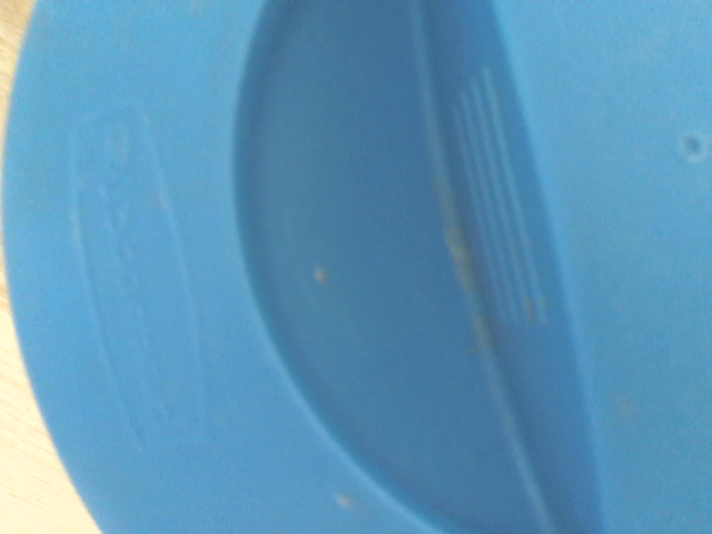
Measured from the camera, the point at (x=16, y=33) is 305 millimeters away.
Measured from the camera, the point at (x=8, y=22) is 305 millimeters away.
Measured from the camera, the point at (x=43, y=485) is 293 millimeters away.
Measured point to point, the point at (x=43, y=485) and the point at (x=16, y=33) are 200 millimeters apart.
